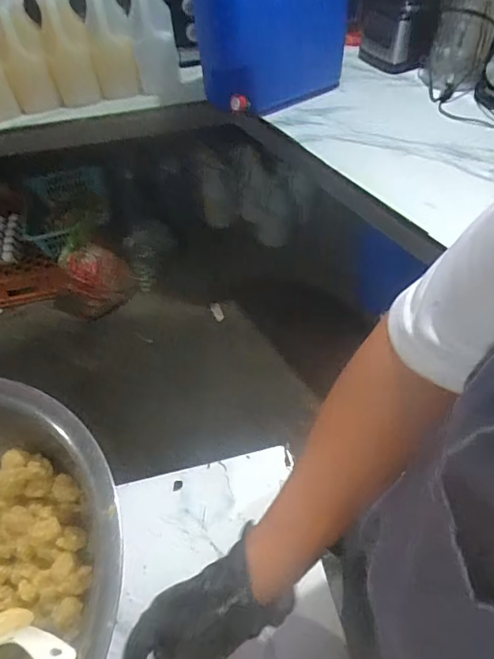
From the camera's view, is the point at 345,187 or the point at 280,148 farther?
the point at 280,148

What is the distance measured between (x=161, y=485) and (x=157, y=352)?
3.538ft

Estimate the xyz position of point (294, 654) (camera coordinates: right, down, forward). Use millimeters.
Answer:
(42, 287, 405)

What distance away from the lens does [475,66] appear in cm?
107.4

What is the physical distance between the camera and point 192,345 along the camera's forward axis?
5.245ft

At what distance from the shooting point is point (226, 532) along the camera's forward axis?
0.485 m

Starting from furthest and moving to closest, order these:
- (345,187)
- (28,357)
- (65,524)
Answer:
(28,357) → (345,187) → (65,524)

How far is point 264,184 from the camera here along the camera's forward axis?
5.279 ft

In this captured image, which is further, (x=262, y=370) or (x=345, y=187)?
(x=262, y=370)

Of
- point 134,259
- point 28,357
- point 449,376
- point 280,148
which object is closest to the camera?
point 449,376

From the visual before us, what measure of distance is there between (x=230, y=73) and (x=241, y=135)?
16.0cm

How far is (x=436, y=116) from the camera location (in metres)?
1.019

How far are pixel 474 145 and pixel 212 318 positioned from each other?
96.2cm

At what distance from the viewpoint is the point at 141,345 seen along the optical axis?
5.107ft

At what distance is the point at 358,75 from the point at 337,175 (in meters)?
0.474

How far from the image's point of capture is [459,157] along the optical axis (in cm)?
91.7

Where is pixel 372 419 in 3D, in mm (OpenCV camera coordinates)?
(82, 59, 301)

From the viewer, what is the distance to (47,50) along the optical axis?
3.490ft

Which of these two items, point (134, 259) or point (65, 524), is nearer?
point (65, 524)

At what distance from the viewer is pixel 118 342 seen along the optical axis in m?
1.537

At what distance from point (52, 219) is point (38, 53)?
0.849 metres

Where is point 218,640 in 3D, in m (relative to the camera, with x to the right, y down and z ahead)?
(-0.020, 0.221, 0.326)

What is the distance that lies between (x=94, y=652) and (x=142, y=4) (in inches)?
46.37
